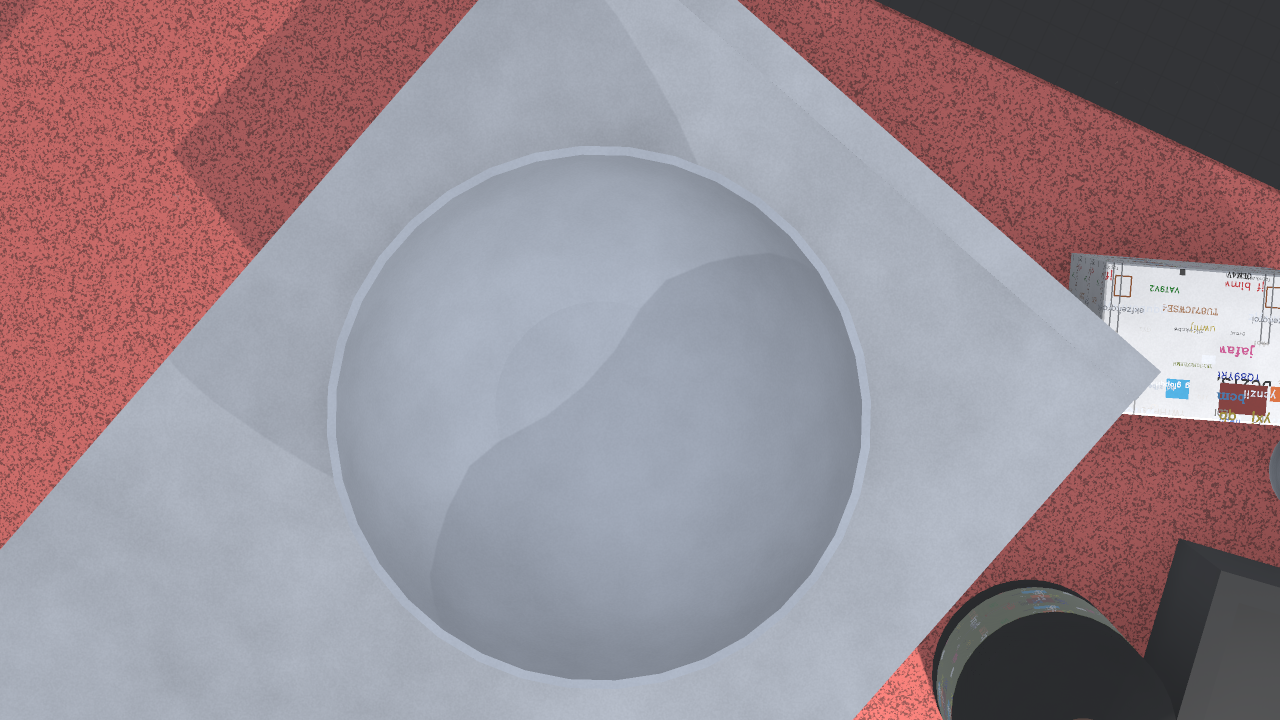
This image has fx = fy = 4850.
Estimate how far from the lens the box at <1192, 332> is. 6.7 feet
Estimate how far from the lens the bowl at <598, 417> is. 5.6 feet
Estimate how far from the lens point <1010, 546> is. 7.3 feet
